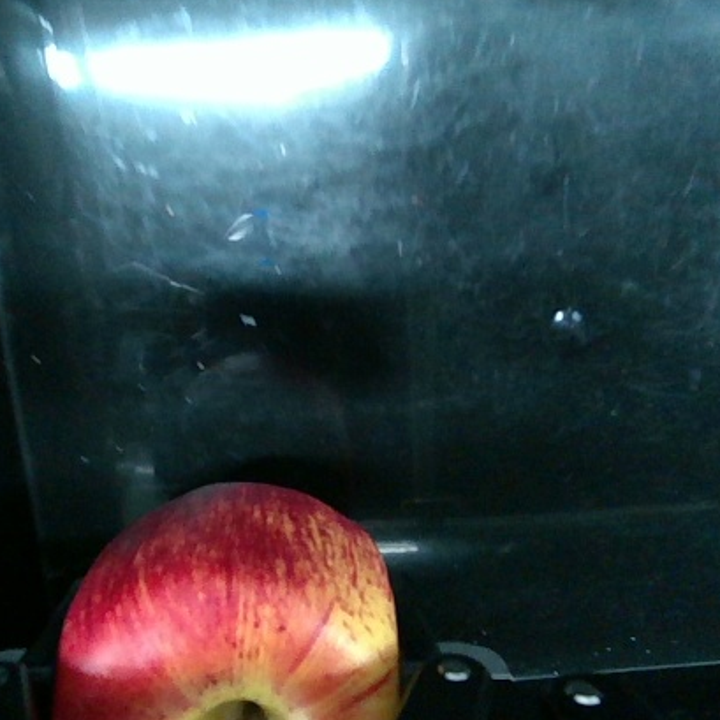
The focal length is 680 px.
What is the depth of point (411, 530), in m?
0.191
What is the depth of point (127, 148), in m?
0.166
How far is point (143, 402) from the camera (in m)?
0.181
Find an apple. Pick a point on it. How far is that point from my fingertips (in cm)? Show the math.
Where the fingertips would meet: at (244, 607), depth ~ 16.4 cm
Apple: at (226, 624), depth ~ 11.9 cm
Forward = object depth - fingertip depth = 11.9 - 16.4 = -4.5 cm
Right of the fingertips ~ 0.0 cm
Down from the fingertips ~ -1.4 cm
Total distance = sqrt(forward**2 + right**2 + down**2) = sqrt((-4.5)**2 + 0.0**2 + (-1.4)**2) = 4.7 cm
